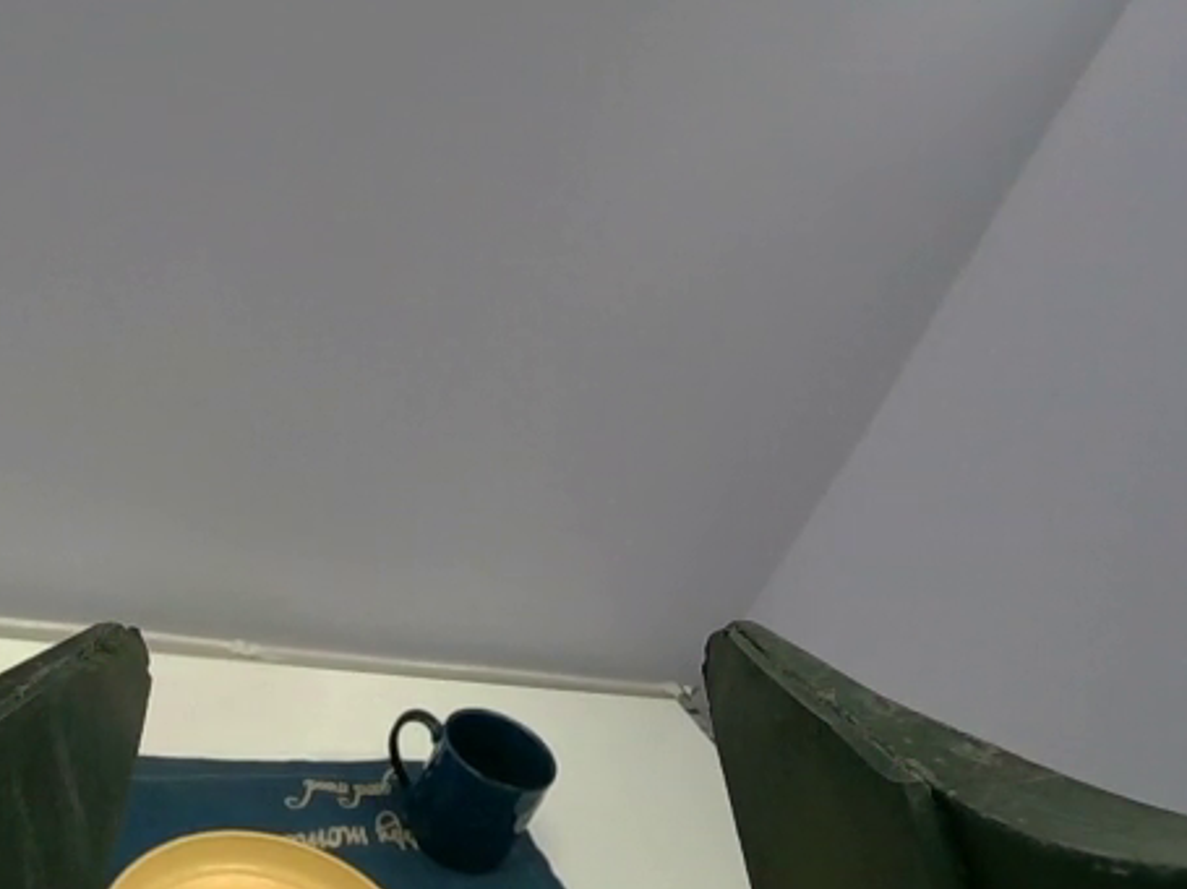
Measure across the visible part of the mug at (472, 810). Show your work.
True size ~ 11.5 cm
Edges: (472, 710), (472, 872)
Size in pixels = 872 - 710 = 162 px
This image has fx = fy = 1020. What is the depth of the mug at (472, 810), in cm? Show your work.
Distance from the camera = focal length * true size / size in pixels = 1020 * 11.5 / 162 = 72.4 cm
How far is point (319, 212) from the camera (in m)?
0.700
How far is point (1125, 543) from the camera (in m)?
0.816
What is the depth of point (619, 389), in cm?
88.9
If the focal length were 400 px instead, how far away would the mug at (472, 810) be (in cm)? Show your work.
Distance from the camera = focal length * true size / size in pixels = 400 * 11.5 / 162 = 28.4 cm
